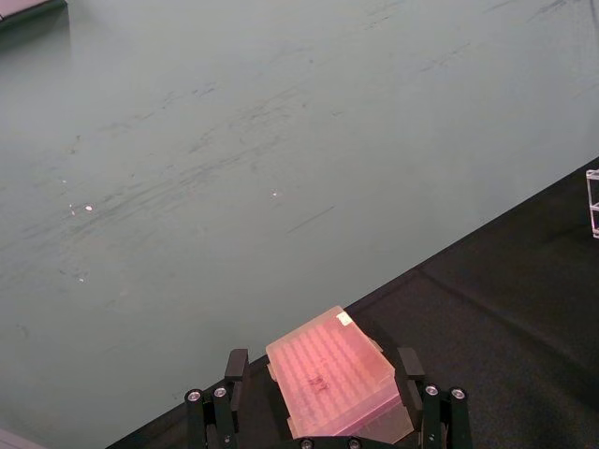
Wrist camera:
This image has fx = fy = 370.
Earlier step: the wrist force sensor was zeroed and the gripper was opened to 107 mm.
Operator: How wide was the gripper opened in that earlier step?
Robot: The gripper was opened to 107 mm.
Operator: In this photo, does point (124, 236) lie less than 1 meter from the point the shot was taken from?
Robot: Yep.
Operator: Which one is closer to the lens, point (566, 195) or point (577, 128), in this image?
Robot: point (566, 195)
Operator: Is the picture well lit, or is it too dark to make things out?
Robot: Fairly well lit
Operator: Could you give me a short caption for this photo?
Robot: Robot gripper around a pink plastic box
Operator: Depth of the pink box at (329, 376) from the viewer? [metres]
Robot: 0.277
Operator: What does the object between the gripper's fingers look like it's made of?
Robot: It looks like it's made of translucent plastic.
